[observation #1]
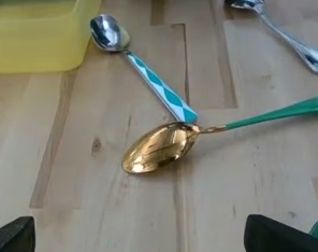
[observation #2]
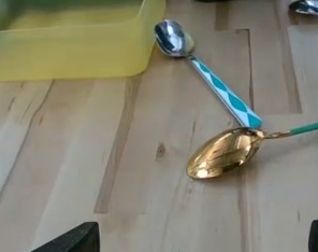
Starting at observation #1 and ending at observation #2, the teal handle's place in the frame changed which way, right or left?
right
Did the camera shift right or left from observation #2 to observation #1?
right
